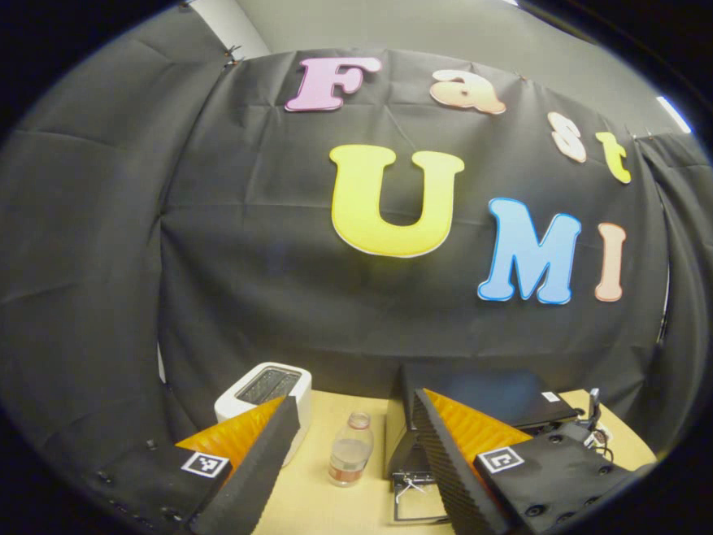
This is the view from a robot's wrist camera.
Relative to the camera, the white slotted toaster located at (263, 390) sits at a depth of 410 millimetres.
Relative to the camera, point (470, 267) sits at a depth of 644 millimetres.
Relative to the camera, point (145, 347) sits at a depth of 530 millimetres.
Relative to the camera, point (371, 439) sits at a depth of 311 millimetres.
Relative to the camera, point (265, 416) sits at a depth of 108 millimetres.
